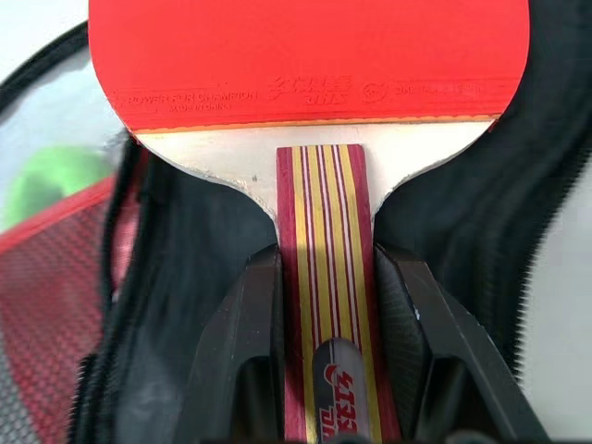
Of pixel x=212, y=31 and pixel x=350, y=238, the one farther from the camera is pixel x=212, y=31.
Straight-line distance, pixel x=350, y=238 to pixel x=400, y=351: 3 cm.
The distance between the lens and pixel x=275, y=149 is 11 cm.
From pixel x=243, y=239 to pixel x=250, y=62 it is 5 cm.
Pixel x=400, y=351 sits 7 cm from the camera.
